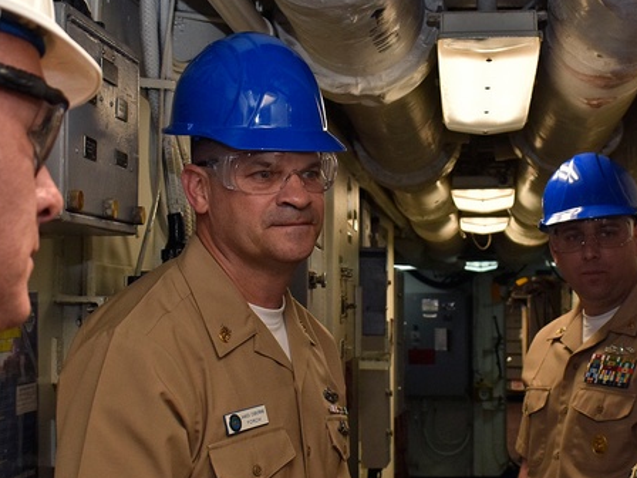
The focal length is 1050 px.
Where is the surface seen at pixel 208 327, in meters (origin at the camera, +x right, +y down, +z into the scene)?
(-0.21, 0.17, 2.05)

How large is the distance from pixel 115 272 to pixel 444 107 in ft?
5.30

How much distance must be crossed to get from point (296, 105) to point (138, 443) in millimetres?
799

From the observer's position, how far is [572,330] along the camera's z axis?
10.9ft

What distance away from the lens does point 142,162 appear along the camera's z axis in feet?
9.45

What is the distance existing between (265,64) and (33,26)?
1.32m

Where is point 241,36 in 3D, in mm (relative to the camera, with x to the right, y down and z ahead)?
(-171, -447, 2313)

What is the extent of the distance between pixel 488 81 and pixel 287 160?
1497 mm

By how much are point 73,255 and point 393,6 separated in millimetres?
1099

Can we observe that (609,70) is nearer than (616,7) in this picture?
No

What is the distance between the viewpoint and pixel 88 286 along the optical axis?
257 cm

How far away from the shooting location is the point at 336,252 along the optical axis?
5.28 m

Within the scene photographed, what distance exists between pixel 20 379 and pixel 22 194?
1381 millimetres

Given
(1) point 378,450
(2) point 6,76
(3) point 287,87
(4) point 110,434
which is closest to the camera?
(2) point 6,76

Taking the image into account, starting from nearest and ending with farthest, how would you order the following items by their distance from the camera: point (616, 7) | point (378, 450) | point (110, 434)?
point (110, 434) < point (616, 7) < point (378, 450)

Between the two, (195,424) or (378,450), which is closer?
(195,424)

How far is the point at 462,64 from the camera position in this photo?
337cm

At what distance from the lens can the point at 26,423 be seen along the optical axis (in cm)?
224

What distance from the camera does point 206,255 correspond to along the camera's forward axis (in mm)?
2159

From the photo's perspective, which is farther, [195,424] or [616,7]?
[616,7]

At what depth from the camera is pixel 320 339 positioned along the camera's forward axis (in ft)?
8.08

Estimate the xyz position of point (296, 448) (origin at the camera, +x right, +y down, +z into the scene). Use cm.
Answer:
(-4, 41, 208)

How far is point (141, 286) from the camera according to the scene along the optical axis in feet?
7.02
